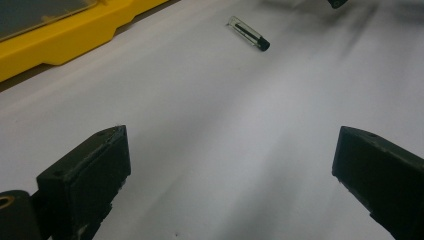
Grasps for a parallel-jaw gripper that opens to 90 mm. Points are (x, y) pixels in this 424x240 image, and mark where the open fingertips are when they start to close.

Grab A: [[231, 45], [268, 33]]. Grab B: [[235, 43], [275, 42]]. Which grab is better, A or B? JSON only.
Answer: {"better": "A", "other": "slips"}

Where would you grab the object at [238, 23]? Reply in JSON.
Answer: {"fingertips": [[221, 15], [278, 59]]}

